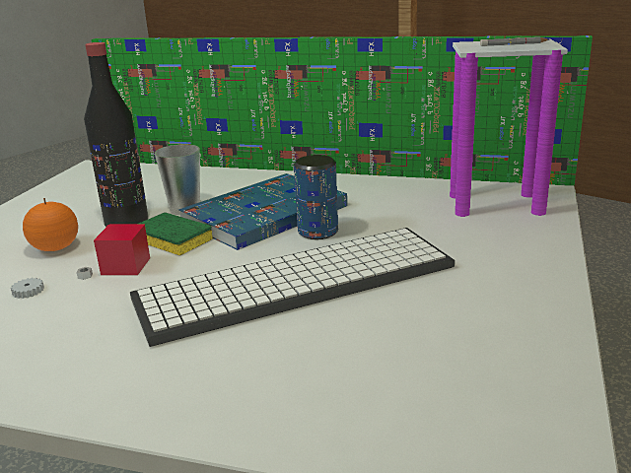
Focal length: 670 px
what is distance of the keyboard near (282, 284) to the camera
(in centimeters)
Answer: 89.6
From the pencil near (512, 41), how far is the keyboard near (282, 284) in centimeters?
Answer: 53.0
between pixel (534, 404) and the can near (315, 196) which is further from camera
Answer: can near (315, 196)
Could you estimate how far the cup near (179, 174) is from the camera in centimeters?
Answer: 114.3
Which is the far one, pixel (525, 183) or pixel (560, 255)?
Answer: pixel (525, 183)
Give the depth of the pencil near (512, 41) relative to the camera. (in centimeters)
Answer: 104.5
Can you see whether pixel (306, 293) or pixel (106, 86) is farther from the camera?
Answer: pixel (106, 86)
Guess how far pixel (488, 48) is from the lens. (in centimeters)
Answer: 102.9
